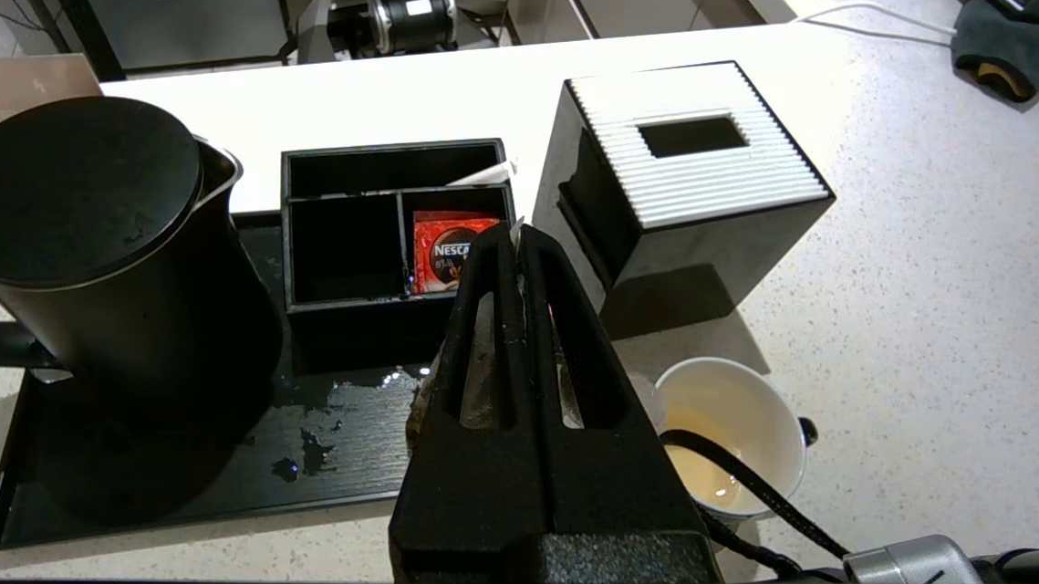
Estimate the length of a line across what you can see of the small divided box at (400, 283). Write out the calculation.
Real span ≈ 15.9 cm
Opposite edges: (392, 145), (405, 361)
Span in the image = √((405 - 392)² + (361 - 145)²) = 216 px
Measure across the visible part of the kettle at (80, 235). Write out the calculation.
Real span ≈ 15.3 cm
Opposite edges: (80, 98), (80, 380)
Span in the image = 380 - 98 = 282 px
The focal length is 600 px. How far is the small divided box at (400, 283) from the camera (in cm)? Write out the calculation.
Distance = focal length · real span / span in the image = 600 · 15.9 / 216 = 44.2 cm
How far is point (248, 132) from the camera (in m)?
0.549
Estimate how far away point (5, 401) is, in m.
0.398
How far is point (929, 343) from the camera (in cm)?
49.0
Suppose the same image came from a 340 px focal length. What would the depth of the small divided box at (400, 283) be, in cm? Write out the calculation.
Distance = focal length · real span / span in the image = 340 · 15.9 / 216 = 25.0 cm
